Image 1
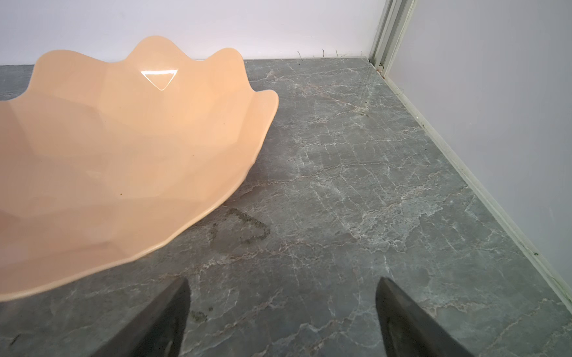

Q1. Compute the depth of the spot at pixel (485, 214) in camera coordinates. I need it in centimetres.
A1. 21.0 cm

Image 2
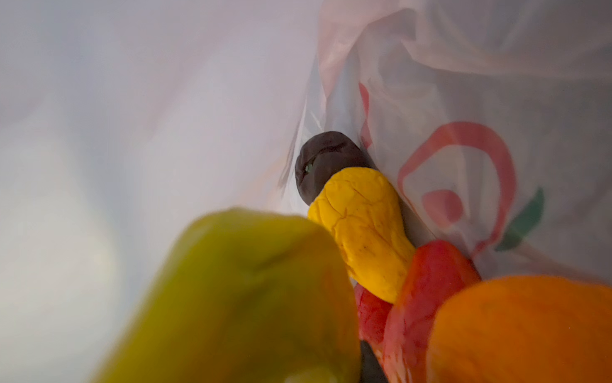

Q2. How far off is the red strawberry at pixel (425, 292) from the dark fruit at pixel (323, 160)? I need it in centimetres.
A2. 12.2 cm

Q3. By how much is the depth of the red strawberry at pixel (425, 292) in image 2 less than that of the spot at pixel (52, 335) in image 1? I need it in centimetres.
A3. 2.6 cm

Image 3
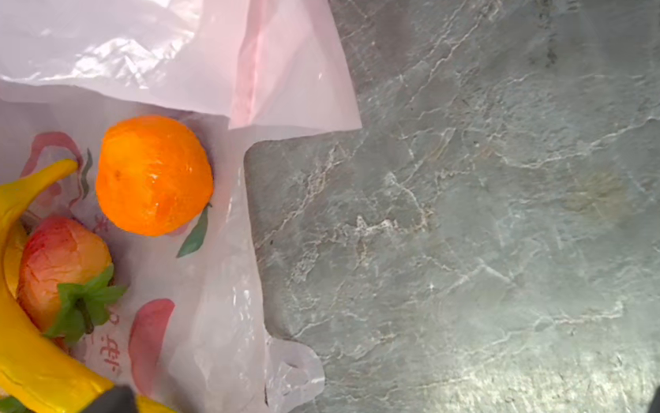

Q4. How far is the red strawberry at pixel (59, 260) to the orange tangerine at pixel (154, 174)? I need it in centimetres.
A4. 9.2 cm

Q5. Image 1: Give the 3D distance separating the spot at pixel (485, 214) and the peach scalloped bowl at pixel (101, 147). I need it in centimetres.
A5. 37.6 cm

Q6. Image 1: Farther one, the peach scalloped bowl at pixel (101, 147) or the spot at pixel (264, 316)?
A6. the peach scalloped bowl at pixel (101, 147)

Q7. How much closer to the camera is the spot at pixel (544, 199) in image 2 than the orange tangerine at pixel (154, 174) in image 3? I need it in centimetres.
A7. 18.5 cm

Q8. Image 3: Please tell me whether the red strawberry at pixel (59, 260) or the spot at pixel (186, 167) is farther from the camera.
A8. the red strawberry at pixel (59, 260)

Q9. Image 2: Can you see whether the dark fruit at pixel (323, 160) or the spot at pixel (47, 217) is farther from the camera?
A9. the spot at pixel (47, 217)

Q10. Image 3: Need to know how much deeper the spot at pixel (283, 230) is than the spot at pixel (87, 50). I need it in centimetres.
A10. 10.7 cm

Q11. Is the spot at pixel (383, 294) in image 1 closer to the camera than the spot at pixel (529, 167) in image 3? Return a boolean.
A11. true

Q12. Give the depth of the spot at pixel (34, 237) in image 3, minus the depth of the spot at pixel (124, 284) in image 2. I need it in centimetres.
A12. -23.7 cm

